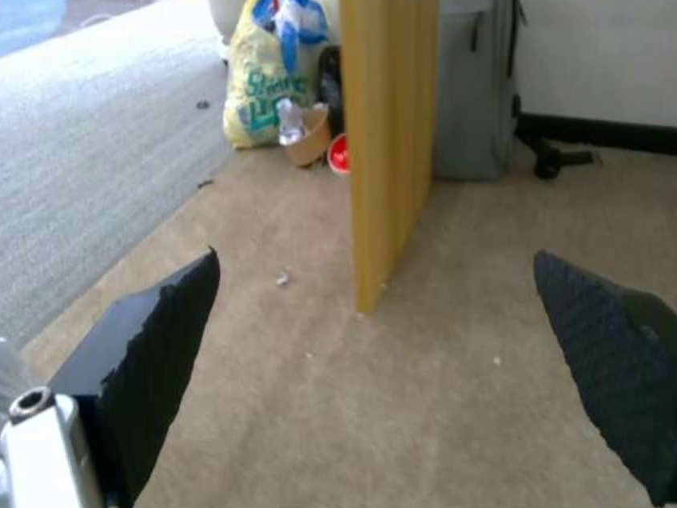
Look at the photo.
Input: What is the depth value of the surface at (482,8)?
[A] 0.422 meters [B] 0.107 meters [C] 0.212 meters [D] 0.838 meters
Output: D
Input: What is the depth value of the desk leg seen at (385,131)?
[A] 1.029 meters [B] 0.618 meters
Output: B
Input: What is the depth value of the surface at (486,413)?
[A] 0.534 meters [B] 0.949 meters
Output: A
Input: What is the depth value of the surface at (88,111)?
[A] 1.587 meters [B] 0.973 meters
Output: A
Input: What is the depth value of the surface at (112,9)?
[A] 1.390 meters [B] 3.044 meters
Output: B
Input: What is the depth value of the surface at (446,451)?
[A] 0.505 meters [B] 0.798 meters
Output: A
